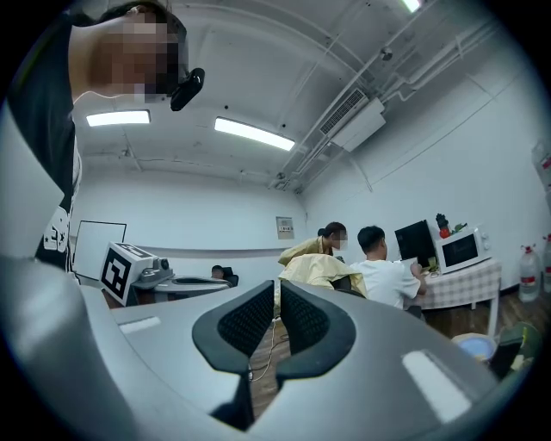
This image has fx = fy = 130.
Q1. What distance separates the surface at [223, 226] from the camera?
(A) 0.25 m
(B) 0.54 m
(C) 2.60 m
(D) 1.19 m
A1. C

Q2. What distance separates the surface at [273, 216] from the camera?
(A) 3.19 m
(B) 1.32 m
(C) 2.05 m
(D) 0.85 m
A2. A

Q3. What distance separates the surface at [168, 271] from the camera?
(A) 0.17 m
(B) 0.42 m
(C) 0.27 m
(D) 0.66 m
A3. A

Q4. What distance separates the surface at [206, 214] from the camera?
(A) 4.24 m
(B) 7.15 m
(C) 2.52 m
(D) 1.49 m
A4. C

